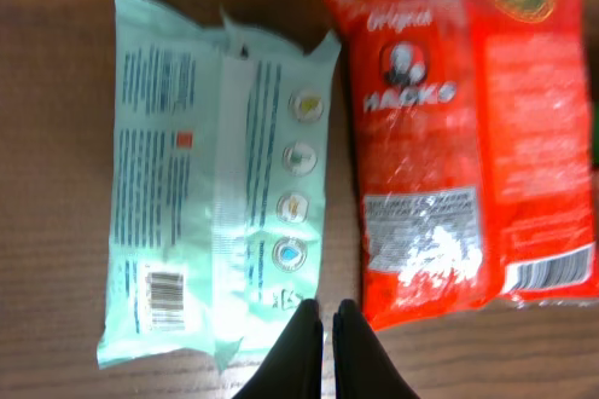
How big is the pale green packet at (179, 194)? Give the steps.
Physical size ≈ 12.2 cm
Opposite edges: (172, 349), (188, 21)
Size in pixels = sqrt((188 - 172)^2 + (349 - 21)^2) = 328 px
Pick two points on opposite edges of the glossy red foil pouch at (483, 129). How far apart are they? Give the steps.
Physical size ≈ 9.1 cm
Opposite edges: (356, 146), (589, 116)
Size in pixels = sqrt((589 - 356)^2 + (146 - 116)^2) = 235 px
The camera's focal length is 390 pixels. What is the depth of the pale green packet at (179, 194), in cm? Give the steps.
Distance = focal length * physical size / size in pixels = 390 * 12.2 / 328 = 14.5 cm
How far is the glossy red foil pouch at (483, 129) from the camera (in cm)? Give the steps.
Distance = focal length * physical size / size in pixels = 390 * 9.1 / 235 = 15.1 cm
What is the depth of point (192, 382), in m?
0.16
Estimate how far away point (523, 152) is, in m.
0.15
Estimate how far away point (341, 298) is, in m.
0.17
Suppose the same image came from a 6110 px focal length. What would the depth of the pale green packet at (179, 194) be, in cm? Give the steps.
Distance = focal length * physical size / size in pixels = 6110 * 12.2 / 328 = 227.3 cm
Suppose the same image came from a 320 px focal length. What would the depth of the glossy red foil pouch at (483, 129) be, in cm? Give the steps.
Distance = focal length * physical size / size in pixels = 320 * 9.1 / 235 = 12.4 cm
